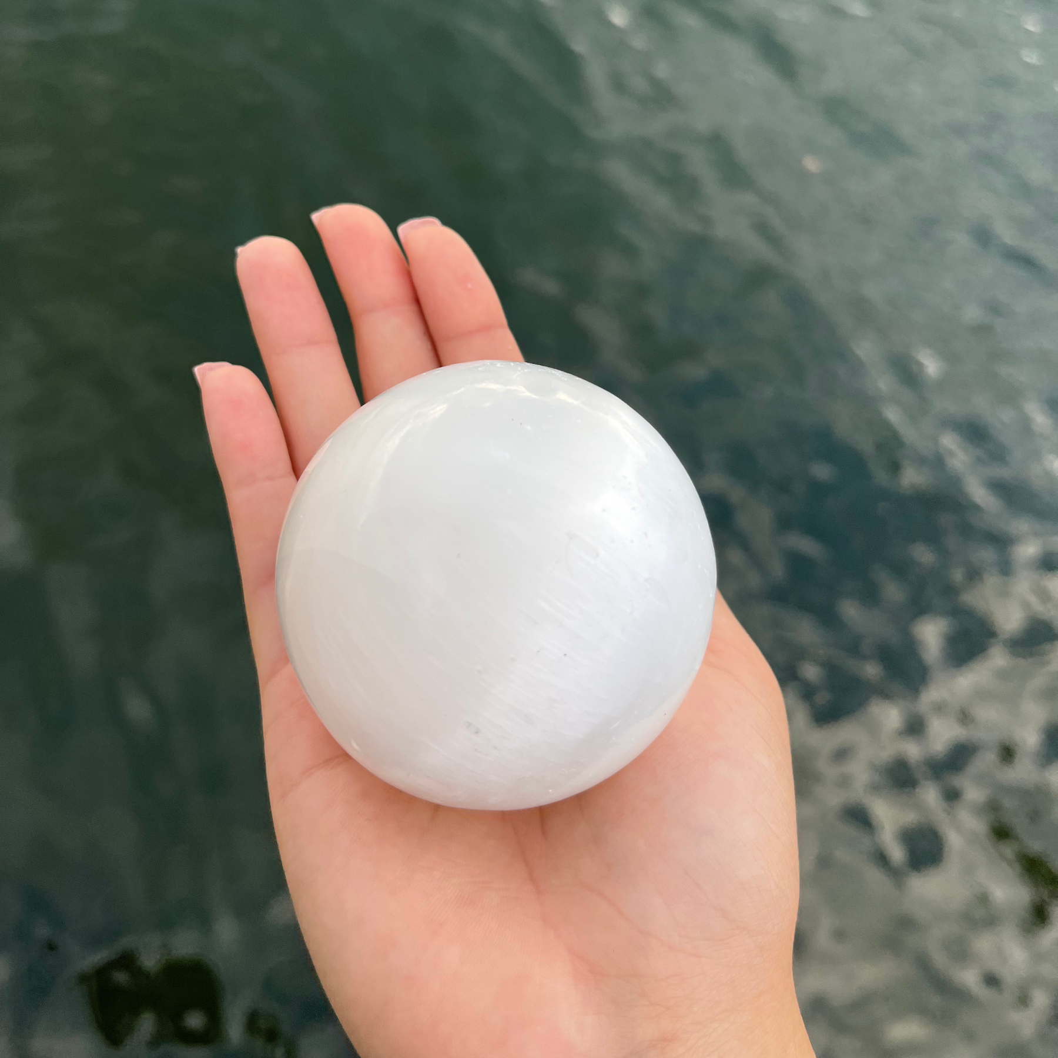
<question>Measure the straight-line distance from the selenite sphere seen at 495,583 to pixel 811,574. Roughly is fine.</question>
<answer>Straight line: 13 centimeters.</answer>
<question>Pixel 811,574 further away than the selenite sphere seen at 495,583? Write 1 for yes and 0 for no.</question>
<answer>1</answer>
<question>quick q: pixel 61,554 under 40 centimeters from the cam? Write 1 for yes and 0 for no.</question>
<answer>1</answer>
<question>What depth would a depth sensor at the camera report for pixel 944,756? Roughly is fine.</question>
<answer>It's about 30 centimeters away.</answer>
<question>Estimate the distance between the camera and pixel 42,806. Roughly is fine.</question>
<answer>About 28 centimeters from the camera.</answer>
<question>I'm wondering how far pixel 944,756 is from pixel 42,806. Roughly is fine.</question>
<answer>Best guess: 20 centimeters.</answer>
